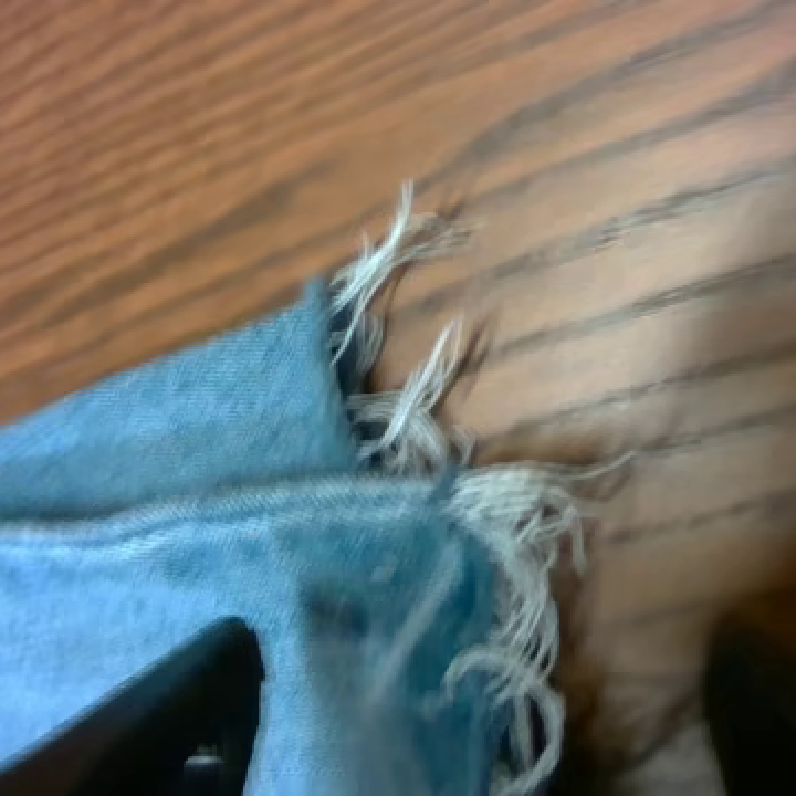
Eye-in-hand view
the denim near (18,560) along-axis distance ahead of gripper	4.1 cm
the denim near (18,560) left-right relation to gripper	left
